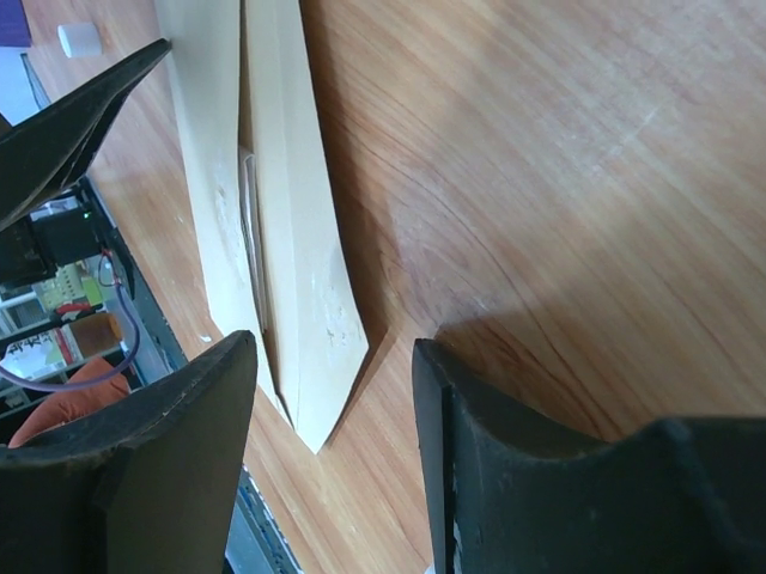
Horizontally, the small white cap at column 77, row 35 is offset from the gripper to the left.
The picture puts the small white cap at column 77, row 35 at a depth of 32.7 centimetres.
